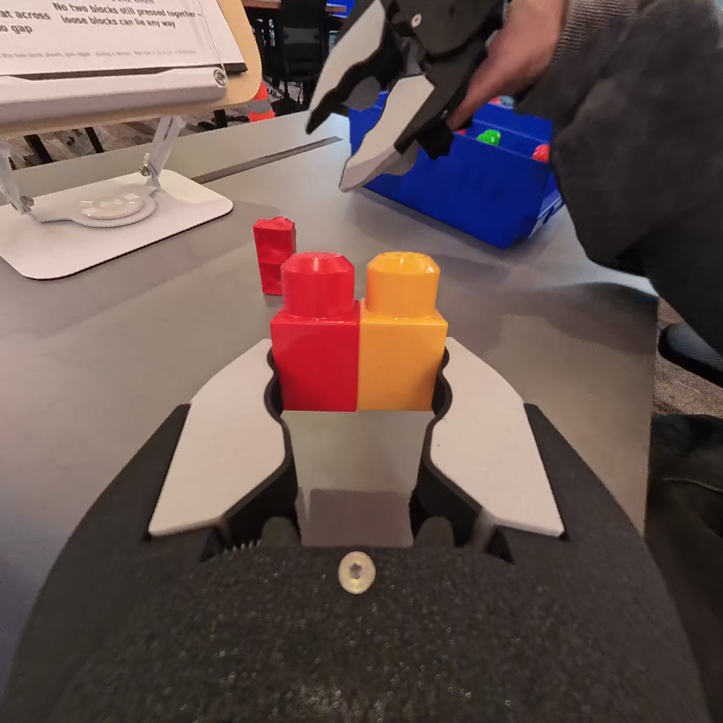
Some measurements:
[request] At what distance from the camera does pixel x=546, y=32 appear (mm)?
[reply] 216 mm
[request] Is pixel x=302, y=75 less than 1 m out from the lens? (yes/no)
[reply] No
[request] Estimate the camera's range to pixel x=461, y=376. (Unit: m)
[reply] 0.100 m
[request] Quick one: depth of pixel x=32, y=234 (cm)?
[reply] 31.1 cm
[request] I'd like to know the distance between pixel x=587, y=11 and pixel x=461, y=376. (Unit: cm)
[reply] 29.3 cm
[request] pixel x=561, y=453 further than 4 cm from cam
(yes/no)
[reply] Yes
